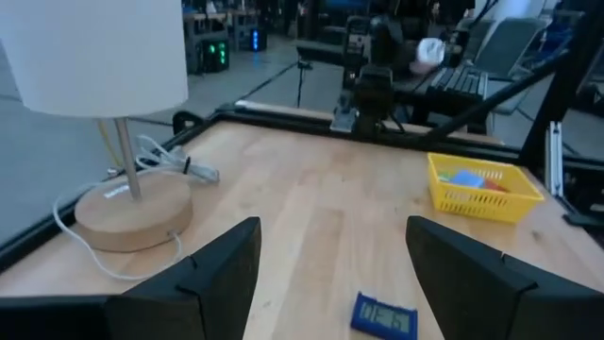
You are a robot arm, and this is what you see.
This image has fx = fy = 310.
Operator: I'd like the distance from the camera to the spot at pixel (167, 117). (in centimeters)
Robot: Approx. 299.9cm
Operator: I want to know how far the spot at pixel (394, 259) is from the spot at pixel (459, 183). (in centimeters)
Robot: Approx. 18.6cm
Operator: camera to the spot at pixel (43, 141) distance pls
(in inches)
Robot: Approx. 91.9in
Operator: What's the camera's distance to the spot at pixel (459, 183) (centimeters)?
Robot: Approx. 48.4cm
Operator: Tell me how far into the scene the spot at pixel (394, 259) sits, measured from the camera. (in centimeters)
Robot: Approx. 38.9cm
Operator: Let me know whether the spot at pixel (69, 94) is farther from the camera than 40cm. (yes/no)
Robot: No
